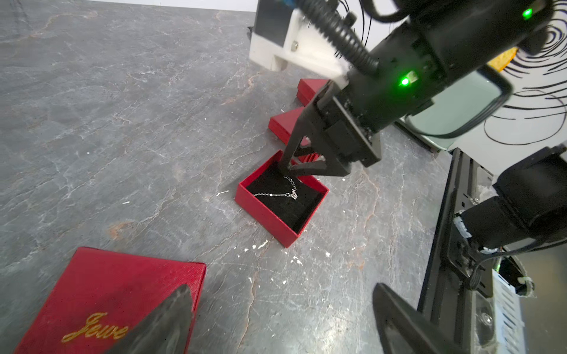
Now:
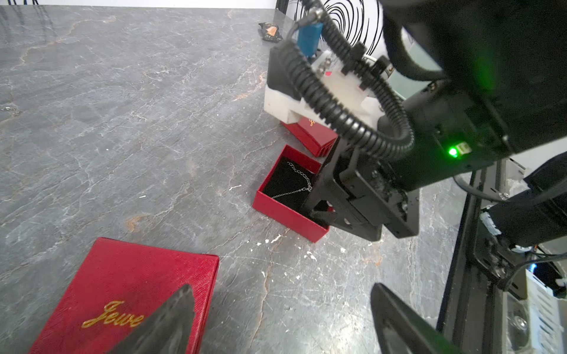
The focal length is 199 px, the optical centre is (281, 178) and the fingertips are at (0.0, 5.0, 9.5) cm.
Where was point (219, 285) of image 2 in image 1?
[206, 292]
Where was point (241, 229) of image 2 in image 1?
[228, 235]
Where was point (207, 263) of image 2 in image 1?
[194, 271]
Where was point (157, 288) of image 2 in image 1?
[142, 298]
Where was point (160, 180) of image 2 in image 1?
[145, 185]
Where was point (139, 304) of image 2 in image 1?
[123, 315]
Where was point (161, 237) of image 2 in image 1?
[145, 245]
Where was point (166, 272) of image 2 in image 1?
[152, 280]
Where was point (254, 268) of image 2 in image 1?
[241, 274]
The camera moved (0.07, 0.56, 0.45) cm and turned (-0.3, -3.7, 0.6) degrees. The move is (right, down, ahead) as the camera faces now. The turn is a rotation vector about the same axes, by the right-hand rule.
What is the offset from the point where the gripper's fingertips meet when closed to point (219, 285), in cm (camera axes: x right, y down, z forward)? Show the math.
Same point in image 1: (206, 292)
Lens distortion: small
Without the rotation = (206, 292) rotated by (0.3, 3.7, -0.6) degrees = (222, 289)
Disparity in y = 289 - 285 = 4 px, too small to triangulate
Estimated depth ≈ 17.4 cm
Right of the camera ≈ -5.4 cm
Down from the camera ≈ 8.8 cm
Offset = (right, down, depth) - fingertips = (-5.4, 8.8, 17.4) - (0.0, 5.0, 9.5) = (-5.4, 3.8, 7.9) cm
Between the fingers? no
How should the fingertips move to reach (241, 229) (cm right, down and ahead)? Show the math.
Same point in image 1: (228, 235)
Lens distortion: small
Without the rotation = (228, 235) rotated by (0.3, 3.7, -0.6) degrees = (242, 234)
Disparity in y = 234 - 229 = 5 px, too small to triangulate
Estimated depth ≈ 20.8 cm
Right of the camera ≈ -4.2 cm
Down from the camera ≈ 4.9 cm
Offset = (right, down, depth) - fingertips = (-4.2, 4.9, 20.8) - (0.0, 5.0, 9.5) = (-4.2, -0.1, 11.3) cm
Between the fingers? no
